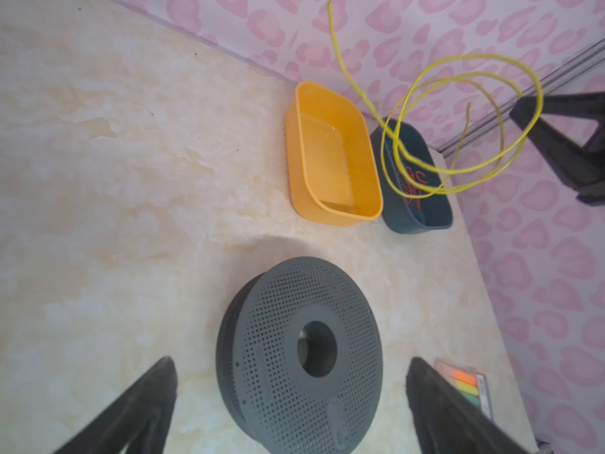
Query: Is it pixel (x=5, y=187) or pixel (x=547, y=70) that's farther from the camera?
Result: pixel (x=547, y=70)
Query: Which is at less depth: pixel (x=15, y=85) or pixel (x=427, y=34)?
Result: pixel (x=15, y=85)
Query: Which one is deeper in the image, pixel (x=515, y=323) or pixel (x=60, y=336)?
Result: pixel (x=515, y=323)
Query: Compute the depth of pixel (x=158, y=406) in camera coordinates.
Result: ~8.0 cm
